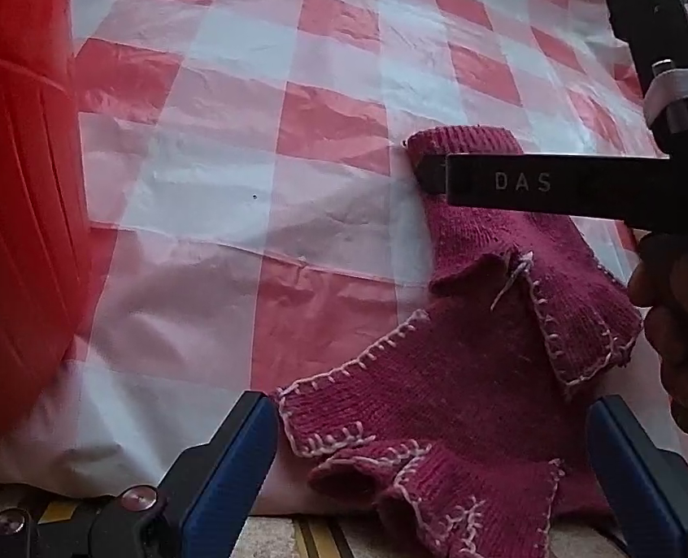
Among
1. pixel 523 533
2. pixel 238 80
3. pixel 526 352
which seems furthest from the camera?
pixel 238 80

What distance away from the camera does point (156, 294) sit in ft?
0.54

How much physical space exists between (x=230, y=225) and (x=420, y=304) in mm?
83

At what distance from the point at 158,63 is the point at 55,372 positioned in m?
0.16

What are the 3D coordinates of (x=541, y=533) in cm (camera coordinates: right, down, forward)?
(5.9, 8.1, 13.4)

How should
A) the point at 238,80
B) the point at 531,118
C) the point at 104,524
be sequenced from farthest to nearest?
the point at 531,118
the point at 238,80
the point at 104,524

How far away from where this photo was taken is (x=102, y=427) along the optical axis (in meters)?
0.14

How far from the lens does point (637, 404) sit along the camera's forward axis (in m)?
0.22

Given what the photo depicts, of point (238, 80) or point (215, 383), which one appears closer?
point (215, 383)

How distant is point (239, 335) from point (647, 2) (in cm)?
17.5

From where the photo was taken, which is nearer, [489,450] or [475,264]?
[489,450]

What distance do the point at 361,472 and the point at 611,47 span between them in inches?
20.71

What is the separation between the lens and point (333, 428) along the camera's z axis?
0.515ft

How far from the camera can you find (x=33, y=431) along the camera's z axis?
0.415 feet

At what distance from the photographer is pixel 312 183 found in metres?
0.22

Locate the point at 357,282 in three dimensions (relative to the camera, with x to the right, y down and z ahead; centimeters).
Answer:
(0.5, 0.1, 19.9)

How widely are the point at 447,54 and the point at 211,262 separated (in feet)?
0.80

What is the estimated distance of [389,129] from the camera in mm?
254

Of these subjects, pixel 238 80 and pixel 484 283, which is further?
pixel 238 80

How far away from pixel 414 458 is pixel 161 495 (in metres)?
0.09

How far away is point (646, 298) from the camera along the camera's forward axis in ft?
0.53

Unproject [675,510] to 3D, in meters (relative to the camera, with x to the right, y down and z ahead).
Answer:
(0.053, 0.040, 0.063)

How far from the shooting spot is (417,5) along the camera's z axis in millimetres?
353
